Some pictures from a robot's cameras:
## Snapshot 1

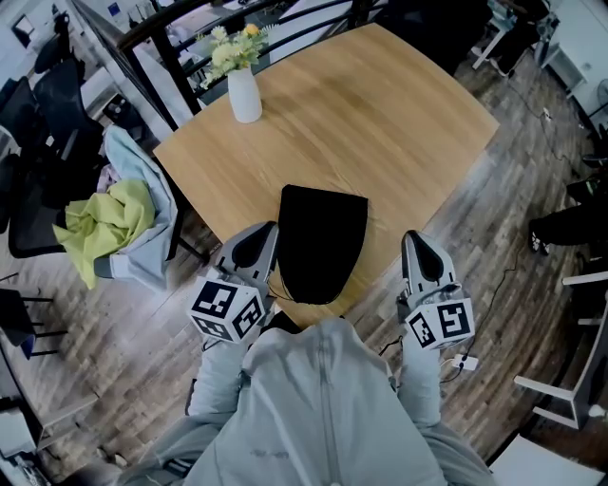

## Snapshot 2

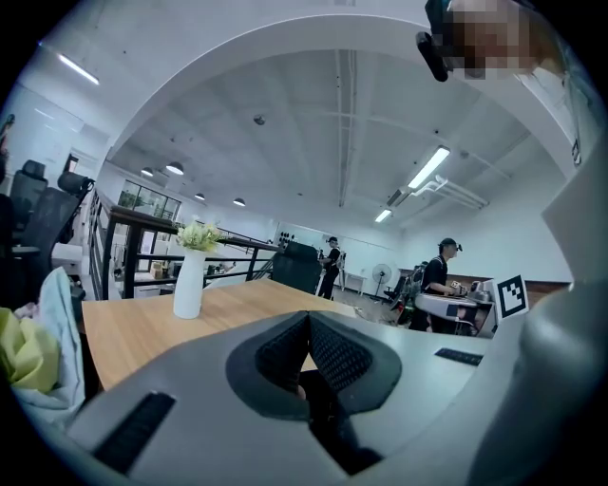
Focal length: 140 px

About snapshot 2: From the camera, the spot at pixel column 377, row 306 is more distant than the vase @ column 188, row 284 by 3.73 m.
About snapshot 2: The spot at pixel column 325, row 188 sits 5.13 m from the camera.
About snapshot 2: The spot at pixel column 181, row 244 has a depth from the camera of 0.34 m.
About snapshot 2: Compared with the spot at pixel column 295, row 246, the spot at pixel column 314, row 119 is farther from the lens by 0.84 m.
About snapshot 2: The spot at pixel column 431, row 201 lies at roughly 3.07 m from the camera.
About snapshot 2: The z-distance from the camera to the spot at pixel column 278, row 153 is 3.72 m.
